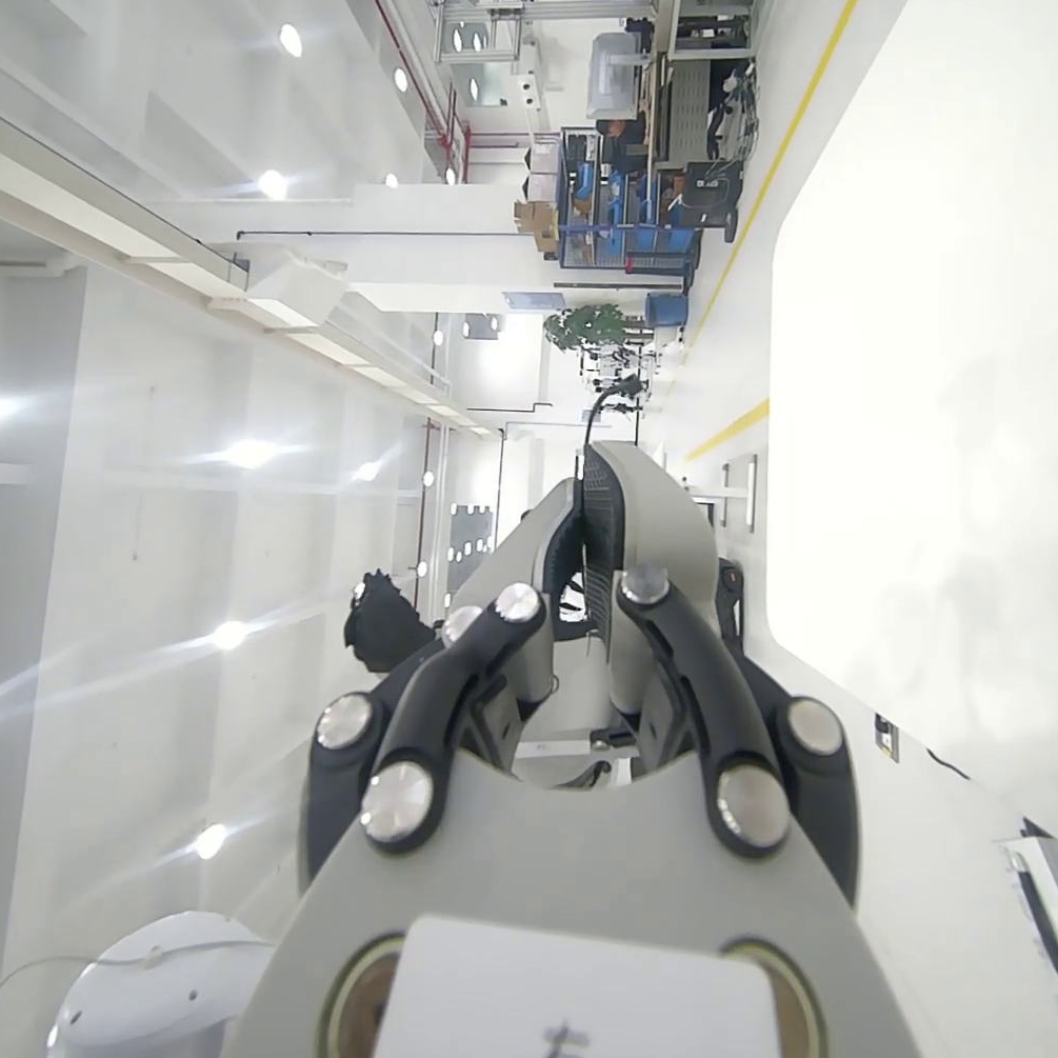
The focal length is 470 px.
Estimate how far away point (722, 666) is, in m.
0.07
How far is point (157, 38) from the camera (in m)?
4.15
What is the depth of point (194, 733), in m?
4.70
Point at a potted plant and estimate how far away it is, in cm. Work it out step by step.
Location: (577, 326)
Edges: (544, 332), (628, 321)
Size in the image = √((628 - 544)² + (332 - 321)²) = 85 px
True size ≈ 112.1 cm
Distance = focal length × true size / size in the image = 470 × 112.1 / 85 = 619.8 cm
